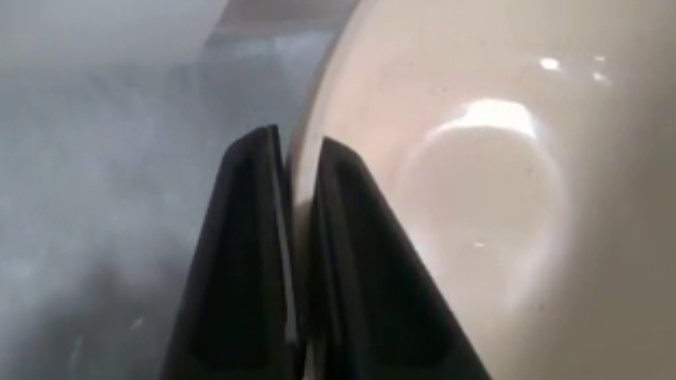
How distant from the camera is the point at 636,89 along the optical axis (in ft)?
0.58

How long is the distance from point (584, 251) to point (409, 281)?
10.8cm

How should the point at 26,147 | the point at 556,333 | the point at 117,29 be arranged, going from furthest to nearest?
the point at 26,147, the point at 117,29, the point at 556,333

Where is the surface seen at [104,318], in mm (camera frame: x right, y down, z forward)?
(-251, 138, 726)

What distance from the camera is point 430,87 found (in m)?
0.16

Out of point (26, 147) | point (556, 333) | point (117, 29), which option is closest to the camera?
point (556, 333)

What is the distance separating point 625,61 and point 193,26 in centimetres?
50.9

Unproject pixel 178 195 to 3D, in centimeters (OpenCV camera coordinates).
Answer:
(-18.2, 0.6, 77.7)

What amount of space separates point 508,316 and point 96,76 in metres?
0.68

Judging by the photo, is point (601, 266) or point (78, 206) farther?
point (78, 206)

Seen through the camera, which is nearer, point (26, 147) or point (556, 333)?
point (556, 333)

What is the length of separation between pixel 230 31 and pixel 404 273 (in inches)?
25.45

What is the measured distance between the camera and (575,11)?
16.3 centimetres

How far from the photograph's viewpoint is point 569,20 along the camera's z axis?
0.16m

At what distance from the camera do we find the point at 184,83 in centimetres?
79.8

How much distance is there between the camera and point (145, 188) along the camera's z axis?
0.76m

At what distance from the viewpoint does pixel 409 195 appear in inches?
6.60

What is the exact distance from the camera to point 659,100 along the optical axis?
0.582ft

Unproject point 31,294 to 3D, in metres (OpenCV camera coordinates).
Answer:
(-0.322, 0.110, 0.700)

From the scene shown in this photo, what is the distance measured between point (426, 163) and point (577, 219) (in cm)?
4.3

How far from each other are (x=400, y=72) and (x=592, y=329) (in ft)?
0.26

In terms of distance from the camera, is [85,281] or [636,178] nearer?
[636,178]

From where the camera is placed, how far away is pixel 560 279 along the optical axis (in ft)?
0.59
